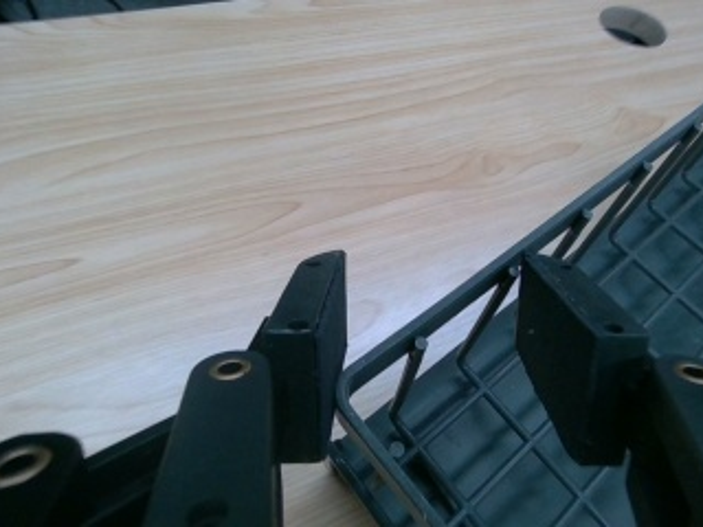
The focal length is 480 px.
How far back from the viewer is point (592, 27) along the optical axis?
32.7cm

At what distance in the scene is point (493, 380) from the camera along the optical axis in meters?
0.187

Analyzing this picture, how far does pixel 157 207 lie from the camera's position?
9.03 inches

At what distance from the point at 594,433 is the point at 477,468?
11.1cm

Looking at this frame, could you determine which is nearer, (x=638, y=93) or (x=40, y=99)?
(x=40, y=99)

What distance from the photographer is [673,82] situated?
11.80 inches

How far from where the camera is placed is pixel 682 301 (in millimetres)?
199

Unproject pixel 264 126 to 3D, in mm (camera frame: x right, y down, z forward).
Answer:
(-46, -74, 260)

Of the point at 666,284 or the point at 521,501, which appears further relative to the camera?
the point at 666,284

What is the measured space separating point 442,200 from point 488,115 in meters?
0.074

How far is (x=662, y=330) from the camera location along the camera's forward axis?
19.7 centimetres

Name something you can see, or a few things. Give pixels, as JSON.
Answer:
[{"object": "dark wire basket", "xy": [622, 286]}]

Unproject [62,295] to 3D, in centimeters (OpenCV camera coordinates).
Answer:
(-11.9, 1.3, 20.5)

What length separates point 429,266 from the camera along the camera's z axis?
0.219 m

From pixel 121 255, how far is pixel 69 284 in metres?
0.023

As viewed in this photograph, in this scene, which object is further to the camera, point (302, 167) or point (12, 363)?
point (302, 167)

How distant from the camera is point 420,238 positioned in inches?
8.94

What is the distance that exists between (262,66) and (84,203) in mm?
127
